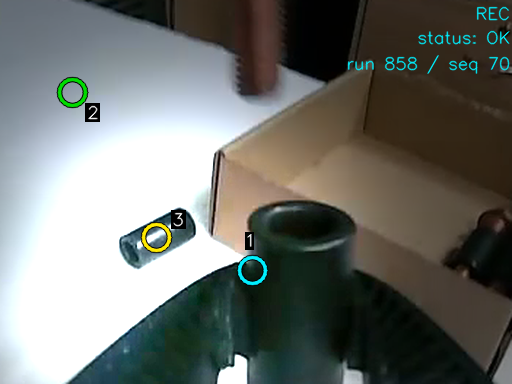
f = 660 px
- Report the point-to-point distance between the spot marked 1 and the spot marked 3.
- 189 mm
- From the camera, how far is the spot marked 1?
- 126 mm
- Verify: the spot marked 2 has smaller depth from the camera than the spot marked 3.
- No
